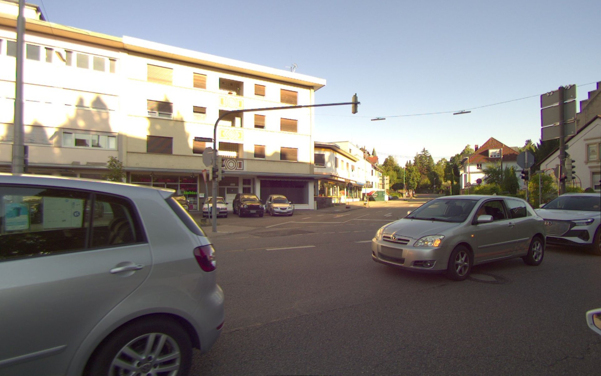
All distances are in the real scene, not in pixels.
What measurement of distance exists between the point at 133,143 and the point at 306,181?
15773mm

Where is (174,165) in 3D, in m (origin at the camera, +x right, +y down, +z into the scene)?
(-10.57, -1.97, 25.47)

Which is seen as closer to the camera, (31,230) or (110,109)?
(31,230)

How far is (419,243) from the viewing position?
17.5 feet

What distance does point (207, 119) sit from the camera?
26.8m

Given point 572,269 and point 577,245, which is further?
point 577,245

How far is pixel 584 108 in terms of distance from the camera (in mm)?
43117

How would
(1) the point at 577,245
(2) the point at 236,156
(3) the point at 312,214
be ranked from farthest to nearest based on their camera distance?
1. (2) the point at 236,156
2. (3) the point at 312,214
3. (1) the point at 577,245

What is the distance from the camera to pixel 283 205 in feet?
78.0

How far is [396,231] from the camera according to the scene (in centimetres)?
564

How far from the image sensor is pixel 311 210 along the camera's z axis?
91.4ft

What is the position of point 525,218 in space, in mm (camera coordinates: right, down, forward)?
(4686, 565, 6497)

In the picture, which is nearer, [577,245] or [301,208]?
[577,245]

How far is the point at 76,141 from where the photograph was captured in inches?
981

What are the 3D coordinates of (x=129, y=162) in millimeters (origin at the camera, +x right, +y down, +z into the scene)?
(-13413, -2049, 23883)

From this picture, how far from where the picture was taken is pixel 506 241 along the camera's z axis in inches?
239

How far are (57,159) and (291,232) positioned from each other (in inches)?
773

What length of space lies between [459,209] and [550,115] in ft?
46.7

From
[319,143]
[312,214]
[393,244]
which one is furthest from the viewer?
[319,143]

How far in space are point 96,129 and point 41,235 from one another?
24320 millimetres

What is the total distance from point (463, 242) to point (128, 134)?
25.1 m

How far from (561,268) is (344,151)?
39288 mm

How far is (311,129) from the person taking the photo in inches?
1256
